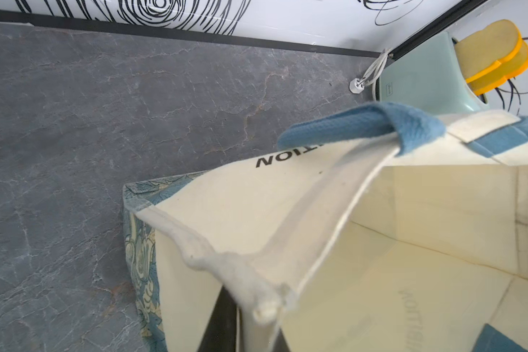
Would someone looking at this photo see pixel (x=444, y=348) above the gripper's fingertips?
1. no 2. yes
1. no
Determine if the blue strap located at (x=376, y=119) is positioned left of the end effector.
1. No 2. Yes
1. No
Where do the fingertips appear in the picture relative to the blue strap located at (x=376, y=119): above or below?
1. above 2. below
2. below
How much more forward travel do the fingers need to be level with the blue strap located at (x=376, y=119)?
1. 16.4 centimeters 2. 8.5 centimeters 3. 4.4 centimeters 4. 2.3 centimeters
4. 2.3 centimeters
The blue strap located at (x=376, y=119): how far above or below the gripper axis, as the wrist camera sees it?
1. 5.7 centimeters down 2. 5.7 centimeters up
2. 5.7 centimeters up
